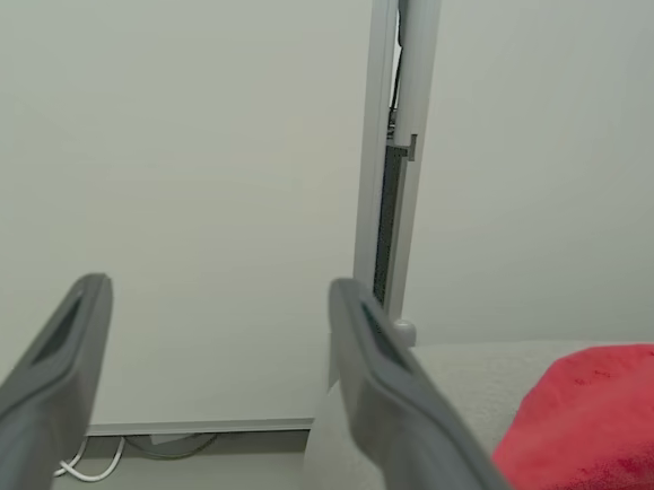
Operator: whats closer to the camera the spot at <508, 5> or the spot at <57, 17>
Format: JSON
Robot: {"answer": "spot at <57, 17>"}
Operator: Guess how far the spot at <324, 18> is from the lens. Give it in millimeters. Format: JSON
Robot: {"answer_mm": 648}
Operator: The spot at <57, 17> is how far from the spot at <340, 199> in millimeters? Format: JSON
Robot: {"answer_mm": 399}
Operator: Tell me if the spot at <144, 149> is nearer to the camera than 500mm. Format: JSON
Robot: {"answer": false}
Operator: Say how far the spot at <554, 61> is from the spot at <324, 18>. Give it in millimeters. Format: JSON
Robot: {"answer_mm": 277}
Operator: If I'm looking through this camera, how far away is the spot at <554, 61> in millimeters? Format: JSON
Robot: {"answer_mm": 710}
Operator: Kindly provide the distance between the spot at <107, 420> and the spot at <144, 149>. Give it in millimeters. Format: JSON
Robot: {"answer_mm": 402}
Operator: What distance is the spot at <340, 199> from the camera at in millimeters? Format: JSON
Robot: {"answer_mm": 723}
